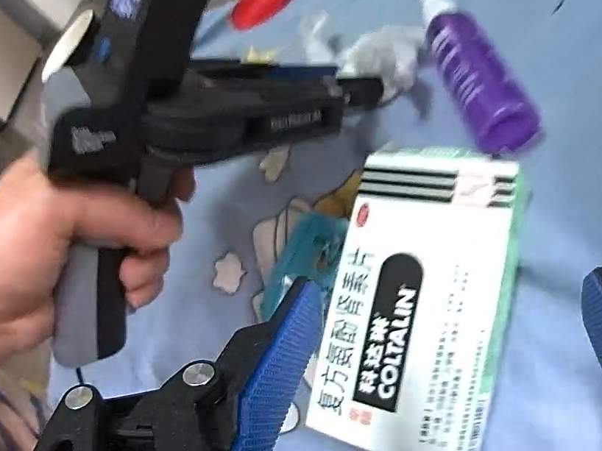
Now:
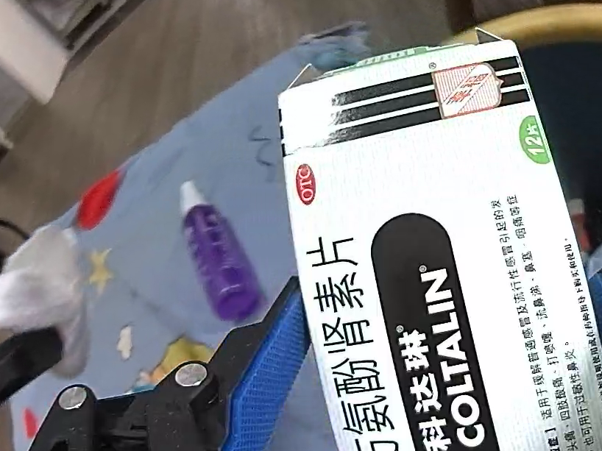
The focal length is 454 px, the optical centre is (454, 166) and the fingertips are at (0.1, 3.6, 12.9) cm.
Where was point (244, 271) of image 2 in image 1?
[523, 94]
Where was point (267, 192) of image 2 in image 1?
[559, 20]
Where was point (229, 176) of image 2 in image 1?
out of view
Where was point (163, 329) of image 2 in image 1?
[349, 152]
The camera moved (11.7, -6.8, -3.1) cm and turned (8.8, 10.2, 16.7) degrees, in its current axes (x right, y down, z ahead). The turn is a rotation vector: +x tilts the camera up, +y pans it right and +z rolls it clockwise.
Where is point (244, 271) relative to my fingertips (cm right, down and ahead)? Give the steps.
In image 1: (523, 94)
Lens distortion: too large to triangulate
Depth ≈ 24.9 cm
Right of the camera ≈ -12.8 cm
Down from the camera ≈ 6.4 cm
From the fingertips = (right, down, depth) − fingertips = (-12.8, 6.4, 24.9) − (0.1, 3.6, 12.9) = (-12.9, 2.8, 12.0) cm
Would the fingertips close on that exact spot? no
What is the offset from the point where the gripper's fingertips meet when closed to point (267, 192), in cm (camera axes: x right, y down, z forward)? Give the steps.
In image 1: (559, 20)
Lens distortion: too large to triangulate
Depth ≈ 28.7 cm
Right of the camera ≈ -12.6 cm
Down from the camera ≈ 1.8 cm
From the fingertips = (right, down, depth) − fingertips = (-12.6, 1.8, 28.7) − (0.1, 3.6, 12.9) = (-12.7, -1.8, 15.8) cm
Would the fingertips close on that exact spot? no
